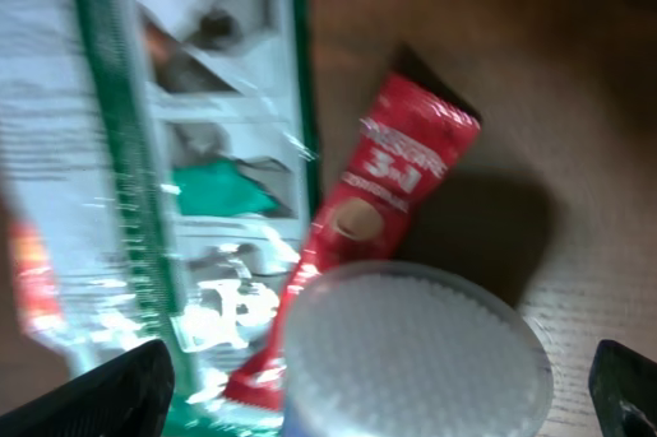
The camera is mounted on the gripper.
- How much should the claw move across and up or down to aim at the red packet at (421, 131)? Reply in plain English.
- The planar move that aligns the end effector with the red packet at (421, 131) is 1.4 cm to the right and 4.3 cm up.
- What's the remaining forward stroke to the red packet at (421, 131)? Reply in plain English.
- The red packet at (421, 131) lies ahead of the gripper tips, along the gripper axis, by 6.5 cm.
